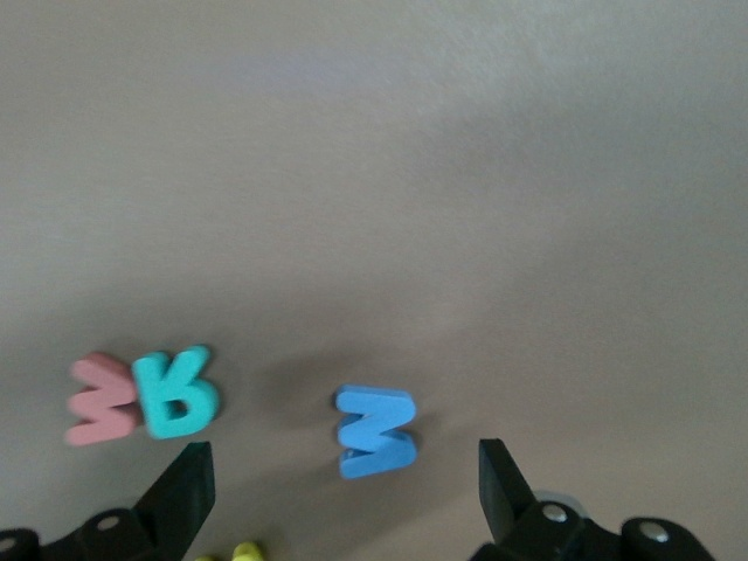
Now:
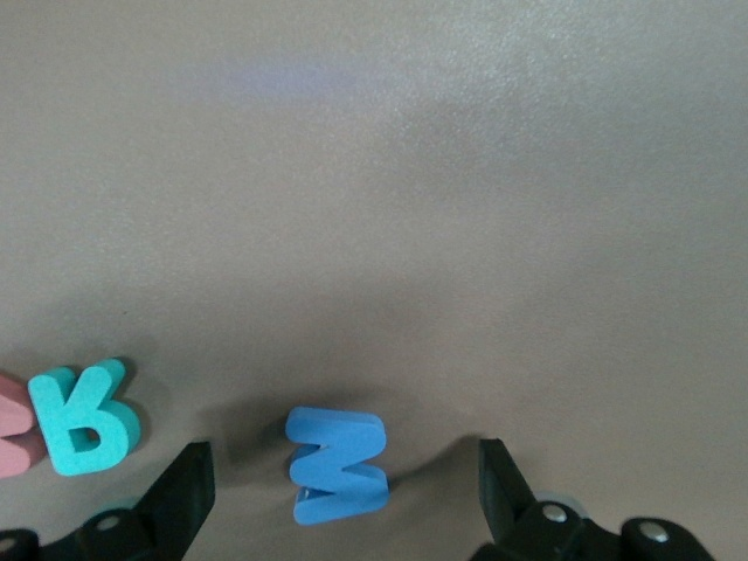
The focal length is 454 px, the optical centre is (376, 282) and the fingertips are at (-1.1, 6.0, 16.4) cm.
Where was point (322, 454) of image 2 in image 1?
[364, 421]
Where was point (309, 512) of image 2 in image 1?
[352, 468]
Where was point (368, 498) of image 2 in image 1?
[400, 456]
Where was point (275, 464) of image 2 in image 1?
[327, 429]
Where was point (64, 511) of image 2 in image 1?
[154, 469]
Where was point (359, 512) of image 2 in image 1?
[393, 467]
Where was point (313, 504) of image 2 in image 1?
[356, 461]
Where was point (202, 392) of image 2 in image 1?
[267, 372]
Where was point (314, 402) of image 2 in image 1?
[359, 380]
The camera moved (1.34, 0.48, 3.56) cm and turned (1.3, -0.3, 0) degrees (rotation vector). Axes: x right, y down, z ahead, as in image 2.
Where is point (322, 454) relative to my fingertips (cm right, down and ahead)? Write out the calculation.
In image 1: (364, 421)
Lens distortion: small
With the camera's turn undone = (364, 421) rotated by (-1.3, 0.3, 0) degrees = (366, 432)
Disparity in x = 366 - 322 = 44 px
Pixels from centre = 366 - 376 = -10 px
Depth = (focal length * move right - pixels from centre * move ahead) / disparity = (454 * 1.34 - (-10) * 3.56) / 44 = (608.36 - (-35.6)) / 44 = 643.96 / 44 = 14.6 cm
Right of the camera = (x - centre x) * depth / focal length = (322 - 376) * 14.6 / 454 = -1.7 cm
Down from the camera = (y - centre y) * depth / focal length = (454 - 282) * 14.6 / 454 = 5.5 cm
From the fingertips = (right, down, depth) - fingertips = (-1.7, 5.5, 14.6) - (-1.1, 6.0, 16.4) = (-0.6, -0.5, -1.8) cm
Between the fingers? yes
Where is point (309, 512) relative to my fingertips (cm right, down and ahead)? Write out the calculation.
In image 1: (352, 468)
Lens distortion: small
With the camera's turn undone = (352, 468) rotated by (-1.3, 0.3, 0) degrees = (354, 480)
Disparity in x = 354 - 309 = 45 px
Pixels from centre = 354 - 376 = -22 px
Depth = (focal length * move right - pixels from centre * move ahead) / disparity = (454 * 1.34 - (-22) * 3.56) / 45 = (608.36 - (-78.32)) / 45 = 686.68 / 45 = 15.3 cm
Right of the camera = (x - centre x) * depth / focal length = (309 - 376) * 15.3 / 454 = -2.3 cm
Down from the camera = (y - centre y) * depth / focal length = (512 - 282) * 15.3 / 454 = 7.8 cm
From the fingertips = (right, down, depth) - fingertips = (-2.3, 7.8, 15.3) - (-1.1, 6.0, 16.4) = (-1.2, 1.8, -1.1) cm
Between the fingers? maybe
